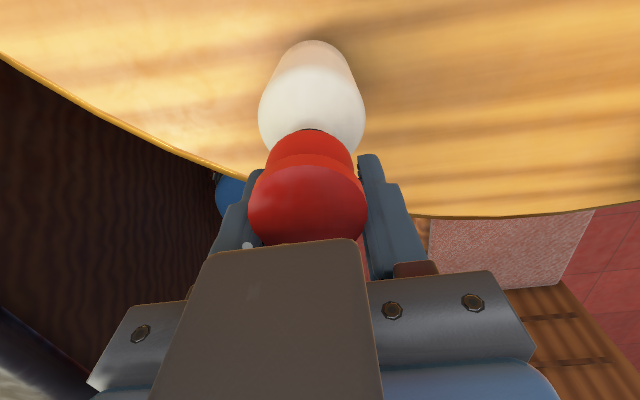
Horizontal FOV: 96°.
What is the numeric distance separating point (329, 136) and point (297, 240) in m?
0.046

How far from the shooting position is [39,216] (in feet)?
1.648

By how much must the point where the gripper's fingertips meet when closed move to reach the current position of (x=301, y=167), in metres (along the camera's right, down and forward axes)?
(-0.004, -0.002, -0.064)

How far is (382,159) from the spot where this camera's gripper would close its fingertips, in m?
0.176

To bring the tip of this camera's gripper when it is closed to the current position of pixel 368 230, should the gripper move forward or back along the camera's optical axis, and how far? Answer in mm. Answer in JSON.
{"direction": "back", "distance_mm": 54}

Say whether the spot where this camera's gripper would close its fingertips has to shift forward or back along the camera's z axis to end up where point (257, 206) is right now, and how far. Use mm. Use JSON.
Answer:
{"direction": "back", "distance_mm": 56}

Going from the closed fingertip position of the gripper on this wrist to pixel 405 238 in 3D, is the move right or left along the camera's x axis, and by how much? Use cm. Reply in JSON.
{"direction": "right", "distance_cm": 3.0}

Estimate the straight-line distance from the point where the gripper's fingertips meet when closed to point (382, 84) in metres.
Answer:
0.160

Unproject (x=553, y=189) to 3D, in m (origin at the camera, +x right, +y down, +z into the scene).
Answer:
(0.273, -0.012, 0.339)

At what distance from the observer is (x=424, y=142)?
304 millimetres

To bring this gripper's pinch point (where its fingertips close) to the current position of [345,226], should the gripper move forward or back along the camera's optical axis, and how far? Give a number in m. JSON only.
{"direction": "back", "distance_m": 0.052}

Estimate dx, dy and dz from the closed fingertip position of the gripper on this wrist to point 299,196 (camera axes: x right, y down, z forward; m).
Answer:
(-0.005, 0.008, -0.061)

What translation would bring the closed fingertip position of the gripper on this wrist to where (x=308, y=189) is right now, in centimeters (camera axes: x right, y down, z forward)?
(-0.2, 0.5, -6.2)

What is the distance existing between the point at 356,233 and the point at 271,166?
0.133 feet

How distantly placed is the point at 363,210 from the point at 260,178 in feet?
0.125

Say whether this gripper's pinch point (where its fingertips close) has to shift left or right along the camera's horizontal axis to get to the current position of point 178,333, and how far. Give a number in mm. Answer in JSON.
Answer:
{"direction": "left", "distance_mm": 20}

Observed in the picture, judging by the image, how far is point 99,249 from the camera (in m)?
0.614

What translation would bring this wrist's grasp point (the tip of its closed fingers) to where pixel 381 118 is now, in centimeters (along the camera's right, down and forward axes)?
(6.3, -7.2, 13.0)

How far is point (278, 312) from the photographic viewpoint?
0.148 ft

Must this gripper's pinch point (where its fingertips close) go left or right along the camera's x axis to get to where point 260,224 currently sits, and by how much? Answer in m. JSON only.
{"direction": "left", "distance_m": 0.020}
